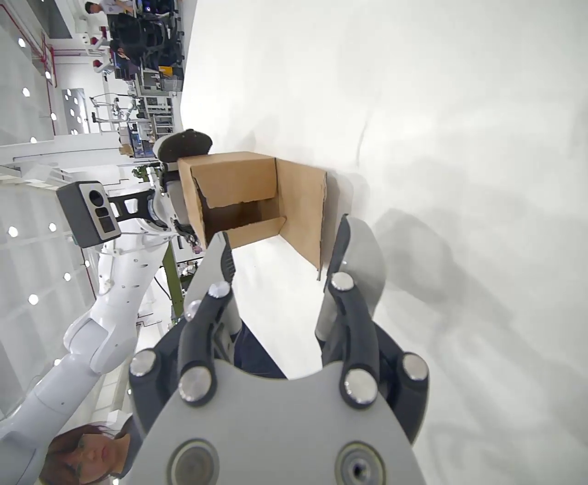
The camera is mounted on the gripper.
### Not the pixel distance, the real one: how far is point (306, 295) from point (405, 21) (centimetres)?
About 20.8 cm.

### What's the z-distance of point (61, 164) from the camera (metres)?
About 4.650 m.

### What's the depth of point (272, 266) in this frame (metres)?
About 0.288 m.

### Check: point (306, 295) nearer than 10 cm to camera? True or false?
False.

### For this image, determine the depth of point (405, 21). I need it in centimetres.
About 8.4 cm.

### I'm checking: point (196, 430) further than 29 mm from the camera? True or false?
True.

